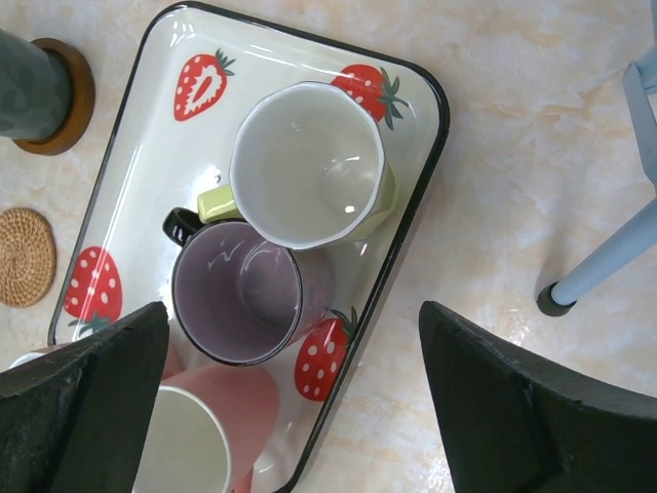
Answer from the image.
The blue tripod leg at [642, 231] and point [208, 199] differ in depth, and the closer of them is the blue tripod leg at [642, 231].
